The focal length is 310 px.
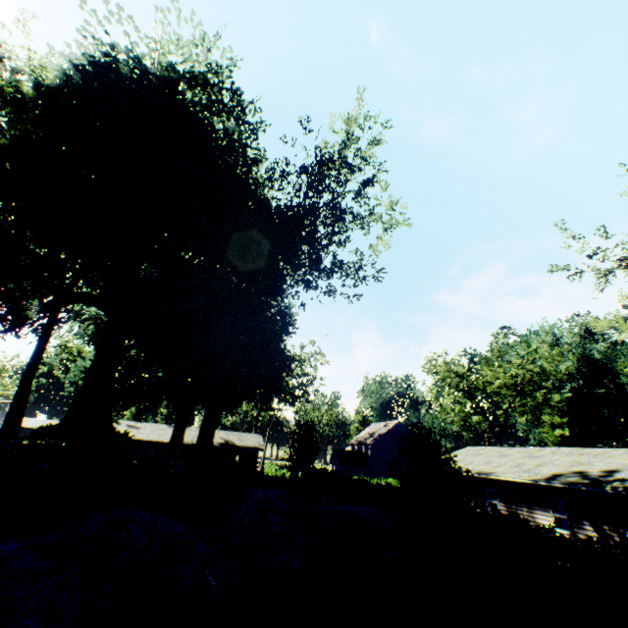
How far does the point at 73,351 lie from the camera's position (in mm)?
51625

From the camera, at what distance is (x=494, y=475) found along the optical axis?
2120cm

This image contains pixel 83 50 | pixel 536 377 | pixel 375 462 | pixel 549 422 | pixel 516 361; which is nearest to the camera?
pixel 83 50

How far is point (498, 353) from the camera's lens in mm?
40000

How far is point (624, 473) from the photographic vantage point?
16.1 metres

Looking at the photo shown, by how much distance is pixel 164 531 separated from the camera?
8.59 m

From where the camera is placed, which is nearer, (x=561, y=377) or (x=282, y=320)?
(x=282, y=320)

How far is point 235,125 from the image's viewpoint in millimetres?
21797

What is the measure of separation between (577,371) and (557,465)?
5069 centimetres

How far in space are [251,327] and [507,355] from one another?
6751 cm

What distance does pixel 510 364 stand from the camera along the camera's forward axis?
4134 cm

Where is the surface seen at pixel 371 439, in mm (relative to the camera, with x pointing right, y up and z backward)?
(10072, -21951, -55094)

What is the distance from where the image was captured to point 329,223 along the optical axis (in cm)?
2156

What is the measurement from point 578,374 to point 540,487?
51.6m

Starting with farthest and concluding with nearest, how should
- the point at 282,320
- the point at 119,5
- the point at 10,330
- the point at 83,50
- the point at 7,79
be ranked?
1. the point at 282,320
2. the point at 10,330
3. the point at 7,79
4. the point at 83,50
5. the point at 119,5

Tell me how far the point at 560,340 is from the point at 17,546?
263 feet

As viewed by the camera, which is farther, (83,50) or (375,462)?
(375,462)

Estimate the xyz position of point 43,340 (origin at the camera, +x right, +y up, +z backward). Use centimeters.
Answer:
(-1677, -161, -1948)

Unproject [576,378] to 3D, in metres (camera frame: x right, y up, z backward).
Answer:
(47.83, -11.71, -57.22)

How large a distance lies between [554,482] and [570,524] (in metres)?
2.52

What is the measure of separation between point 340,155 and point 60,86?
16877mm

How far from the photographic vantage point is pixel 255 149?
73.7 feet
